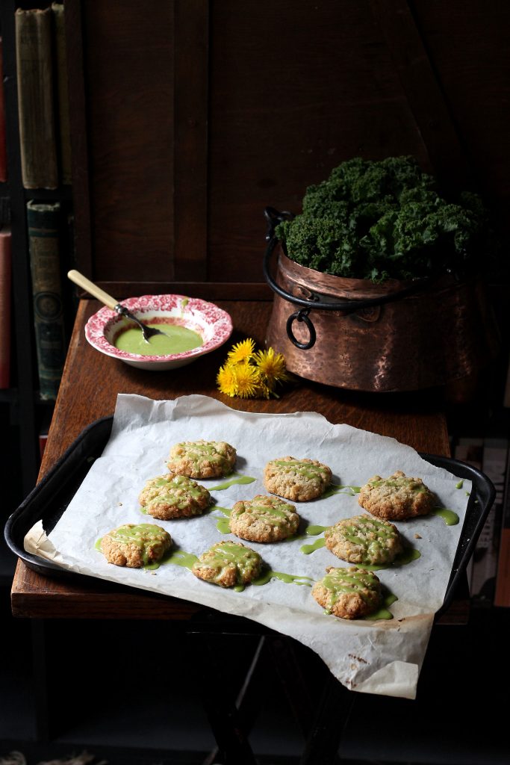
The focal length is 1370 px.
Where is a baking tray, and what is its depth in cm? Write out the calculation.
Location: (95, 442)
Edge pixels: (27, 500), (485, 511)
Apparent size = sqrt((485 - 27)^2 + (511 - 500)^2) = 458 px
True size ≈ 39.7 cm
Depth = focal length * true size / apparent size = 1370 * 39.7 / 458 = 118.8 cm
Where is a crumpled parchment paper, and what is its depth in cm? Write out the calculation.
Location: (275, 599)
Edge pixels: (95, 465), (443, 593)
Apparent size = sqrt((443 - 95)^2 + (593 - 465)^2) = 371 px
True size ≈ 31.5 cm
Depth = focal length * true size / apparent size = 1370 * 31.5 / 371 = 116.3 cm
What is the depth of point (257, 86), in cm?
144.1
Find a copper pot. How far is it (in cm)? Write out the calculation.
Location: (376, 327)
Edge pixels: (273, 314), (498, 344)
Apparent size = sqrt((498 - 273)^2 + (344 - 314)^2) = 227 px
True size ≈ 21.2 cm
Depth = focal length * true size / apparent size = 1370 * 21.2 / 227 = 127.9 cm
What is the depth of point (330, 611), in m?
1.069
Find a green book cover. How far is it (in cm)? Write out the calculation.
Location: (46, 294)
Edge pixels: (40, 202), (51, 400)
Apparent size = sqrt((51 - 40)^2 + (400 - 202)^2) = 198 px
True size ≈ 22.3 cm
Depth = focal length * true size / apparent size = 1370 * 22.3 / 198 = 154.3 cm
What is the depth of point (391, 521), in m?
1.168
